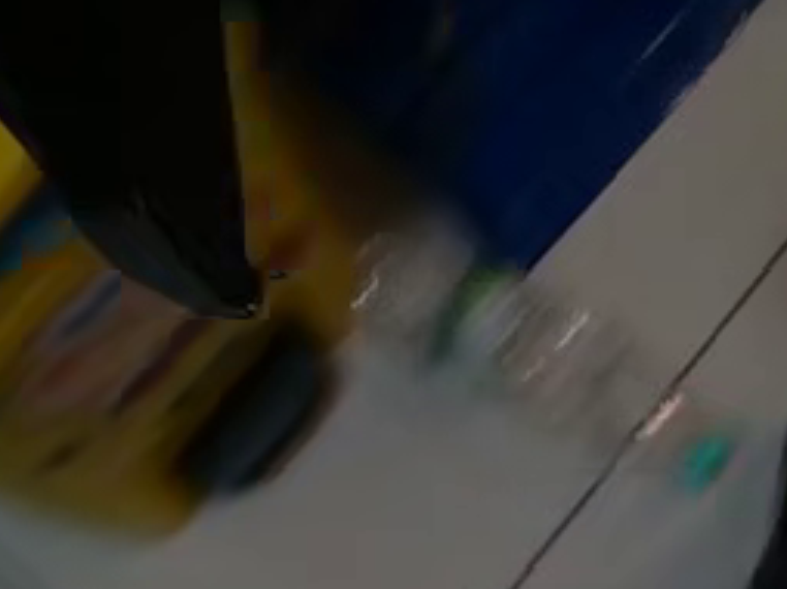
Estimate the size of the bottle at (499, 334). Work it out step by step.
Real size ≈ 21.7 cm
Endpoints: (364, 254), (724, 467)
Size in pixels = √((724 - 364)² + (467 - 254)²) = 418 px
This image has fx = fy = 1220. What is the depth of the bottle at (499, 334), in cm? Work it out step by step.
Depth = focal length · real size / size in pixels = 1220 · 21.7 / 418 = 63.3 cm
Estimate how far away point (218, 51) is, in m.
0.097
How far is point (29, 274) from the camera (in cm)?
40.7
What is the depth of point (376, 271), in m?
0.635
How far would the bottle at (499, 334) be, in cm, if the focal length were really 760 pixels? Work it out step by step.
Depth = focal length · real size / size in pixels = 760 · 21.7 / 418 = 39.5 cm
